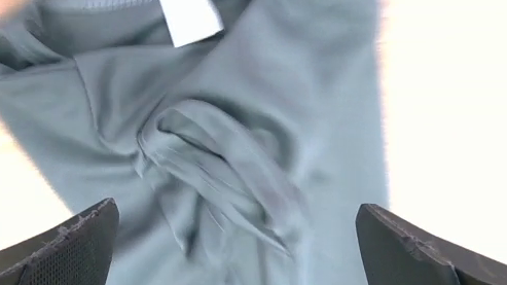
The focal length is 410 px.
Only counting the approach direction, the grey cloth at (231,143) is forward of the fingertip plane by 103mm.
To be in line with the grey cloth, the fingertips should slide 8mm left.
In this image, the white tag sits on the gripper's left.
In the pointing direction, the distance still to close between the jaws and the white tag is 143mm.
